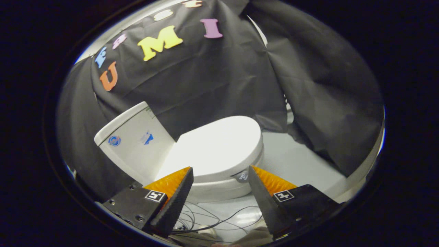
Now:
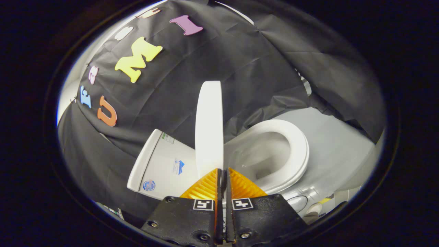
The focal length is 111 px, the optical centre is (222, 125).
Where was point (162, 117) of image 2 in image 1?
[152, 99]
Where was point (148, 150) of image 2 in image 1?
[129, 114]
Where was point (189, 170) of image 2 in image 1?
[154, 145]
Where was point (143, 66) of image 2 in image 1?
[160, 50]
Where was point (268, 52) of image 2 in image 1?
[267, 74]
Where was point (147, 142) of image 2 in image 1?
[131, 108]
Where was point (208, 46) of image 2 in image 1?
[219, 53]
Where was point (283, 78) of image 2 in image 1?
[270, 100]
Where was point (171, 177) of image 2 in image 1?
[137, 143]
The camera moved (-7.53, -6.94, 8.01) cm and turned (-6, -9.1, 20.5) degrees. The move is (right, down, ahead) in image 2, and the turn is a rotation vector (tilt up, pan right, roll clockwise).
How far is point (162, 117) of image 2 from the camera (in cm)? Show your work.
Match in image 1: (152, 99)
Lens distortion: too large to triangulate
Estimated depth ≈ 94.4 cm
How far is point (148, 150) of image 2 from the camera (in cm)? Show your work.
Match in image 1: (129, 114)
Lens distortion: too large to triangulate
Estimated depth ≈ 36.9 cm
